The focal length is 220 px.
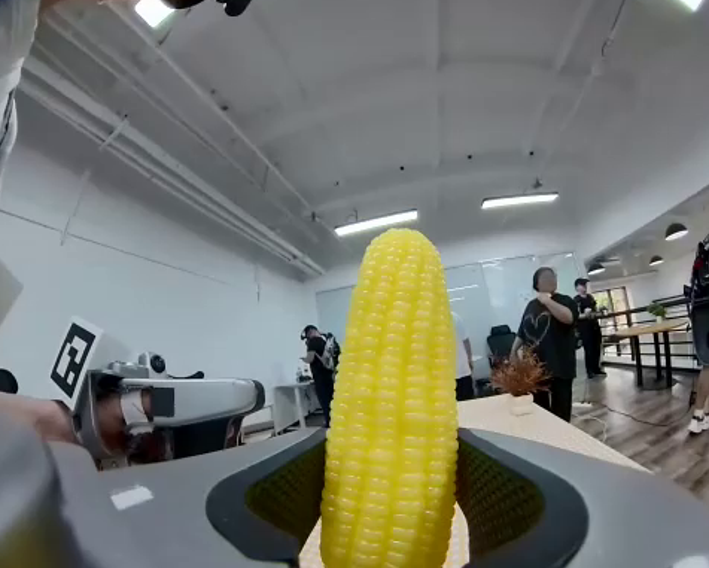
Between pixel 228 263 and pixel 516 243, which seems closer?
pixel 228 263

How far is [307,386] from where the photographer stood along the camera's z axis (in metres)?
3.146

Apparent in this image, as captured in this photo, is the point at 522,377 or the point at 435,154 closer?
the point at 522,377

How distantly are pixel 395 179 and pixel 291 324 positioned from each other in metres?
2.872

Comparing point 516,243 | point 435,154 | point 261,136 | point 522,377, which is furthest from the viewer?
point 516,243

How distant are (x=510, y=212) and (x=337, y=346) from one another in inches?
151.93

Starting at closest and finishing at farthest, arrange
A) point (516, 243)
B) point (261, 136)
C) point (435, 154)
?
point (261, 136), point (435, 154), point (516, 243)

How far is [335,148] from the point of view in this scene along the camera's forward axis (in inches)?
112.05

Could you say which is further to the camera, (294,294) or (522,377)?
(294,294)

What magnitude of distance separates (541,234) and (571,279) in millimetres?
1020

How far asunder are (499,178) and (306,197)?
3229mm

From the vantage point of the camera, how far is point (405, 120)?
8.031 feet

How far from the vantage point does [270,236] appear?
2.889m

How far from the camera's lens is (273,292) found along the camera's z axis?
3567 millimetres

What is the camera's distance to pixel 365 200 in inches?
143.10

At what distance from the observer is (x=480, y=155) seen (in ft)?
9.559

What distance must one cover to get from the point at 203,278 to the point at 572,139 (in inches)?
212.63

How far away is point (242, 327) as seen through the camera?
9.096ft

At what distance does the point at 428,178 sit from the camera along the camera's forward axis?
125.69 inches

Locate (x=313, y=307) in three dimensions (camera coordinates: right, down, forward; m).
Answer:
(-0.793, 0.449, 4.328)

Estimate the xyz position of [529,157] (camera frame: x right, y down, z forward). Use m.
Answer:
(2.695, -2.168, 2.772)

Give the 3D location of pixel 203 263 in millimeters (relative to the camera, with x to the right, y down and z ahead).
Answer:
(-1782, -279, 2489)

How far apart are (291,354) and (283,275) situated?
53.61 inches
